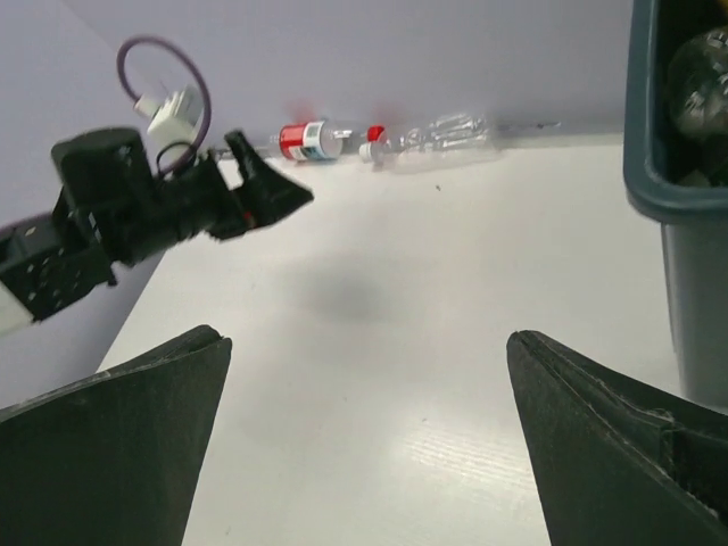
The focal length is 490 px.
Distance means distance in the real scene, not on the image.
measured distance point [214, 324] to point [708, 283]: 68.4 cm.
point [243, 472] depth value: 62.2 cm.
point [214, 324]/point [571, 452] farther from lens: Point [214, 324].
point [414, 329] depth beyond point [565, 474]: 51.0 cm.
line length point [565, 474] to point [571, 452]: 0.7 cm.
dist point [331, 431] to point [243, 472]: 13.1 cm.
